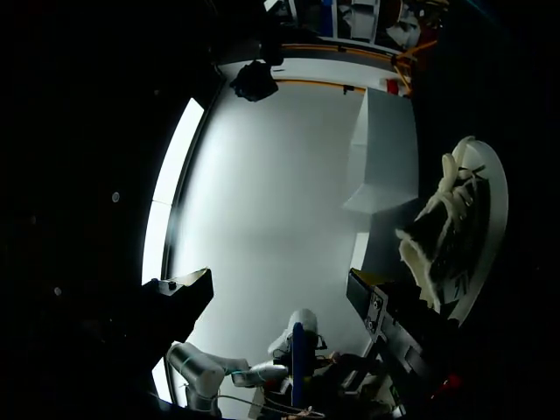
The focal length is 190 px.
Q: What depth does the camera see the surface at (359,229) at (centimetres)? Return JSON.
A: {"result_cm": 153}
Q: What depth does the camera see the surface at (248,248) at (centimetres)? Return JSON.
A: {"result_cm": 167}
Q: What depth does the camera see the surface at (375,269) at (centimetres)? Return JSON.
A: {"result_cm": 52}
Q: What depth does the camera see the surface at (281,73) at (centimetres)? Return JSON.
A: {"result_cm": 183}
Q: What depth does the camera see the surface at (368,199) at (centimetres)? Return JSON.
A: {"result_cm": 48}
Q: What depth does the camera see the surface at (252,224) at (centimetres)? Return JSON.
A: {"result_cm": 169}
